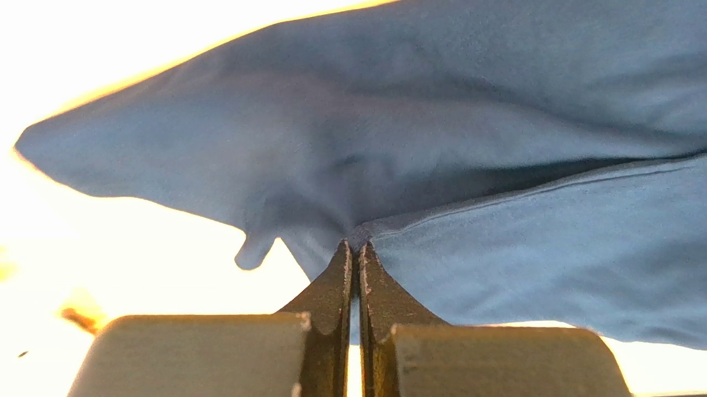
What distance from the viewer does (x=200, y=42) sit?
17.2 cm

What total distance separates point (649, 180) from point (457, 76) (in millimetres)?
106

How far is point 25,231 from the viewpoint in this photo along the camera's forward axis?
9.84 inches

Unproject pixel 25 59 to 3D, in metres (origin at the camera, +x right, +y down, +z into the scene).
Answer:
(-0.170, -0.073, 0.182)

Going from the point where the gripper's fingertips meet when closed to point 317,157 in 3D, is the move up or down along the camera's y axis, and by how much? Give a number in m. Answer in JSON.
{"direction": "up", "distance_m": 0.041}

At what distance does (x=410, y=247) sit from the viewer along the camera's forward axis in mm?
189

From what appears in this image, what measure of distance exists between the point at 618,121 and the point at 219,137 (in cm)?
19.0

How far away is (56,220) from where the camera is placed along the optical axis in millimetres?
242

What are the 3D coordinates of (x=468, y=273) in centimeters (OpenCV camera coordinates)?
(6.3, 4.1, 20.7)

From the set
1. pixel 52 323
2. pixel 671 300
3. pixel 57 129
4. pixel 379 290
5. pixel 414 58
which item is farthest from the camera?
pixel 52 323

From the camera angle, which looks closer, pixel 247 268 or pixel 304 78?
pixel 304 78

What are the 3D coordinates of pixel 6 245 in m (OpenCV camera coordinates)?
(-0.255, 0.031, 0.258)

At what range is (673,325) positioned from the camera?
0.22m

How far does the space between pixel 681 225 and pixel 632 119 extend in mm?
73

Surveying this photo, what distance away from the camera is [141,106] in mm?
173

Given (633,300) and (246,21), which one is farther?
(633,300)

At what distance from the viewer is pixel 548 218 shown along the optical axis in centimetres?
18.4

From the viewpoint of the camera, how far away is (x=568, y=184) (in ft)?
0.56

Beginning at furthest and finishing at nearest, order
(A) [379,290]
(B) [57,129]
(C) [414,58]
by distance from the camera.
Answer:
(B) [57,129]
(C) [414,58]
(A) [379,290]

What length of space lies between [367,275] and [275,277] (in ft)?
0.56

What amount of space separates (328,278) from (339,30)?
11.3 centimetres

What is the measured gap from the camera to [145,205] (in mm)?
230

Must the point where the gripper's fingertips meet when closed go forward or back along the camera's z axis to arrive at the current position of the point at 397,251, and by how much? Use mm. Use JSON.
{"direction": "forward", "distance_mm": 41}

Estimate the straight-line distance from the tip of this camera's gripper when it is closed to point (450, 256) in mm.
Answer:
70

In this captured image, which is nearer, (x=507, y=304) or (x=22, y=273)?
(x=507, y=304)

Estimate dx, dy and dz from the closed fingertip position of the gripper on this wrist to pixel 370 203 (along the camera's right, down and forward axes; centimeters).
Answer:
(0.7, -1.8, 3.4)

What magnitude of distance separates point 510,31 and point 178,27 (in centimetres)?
15.0
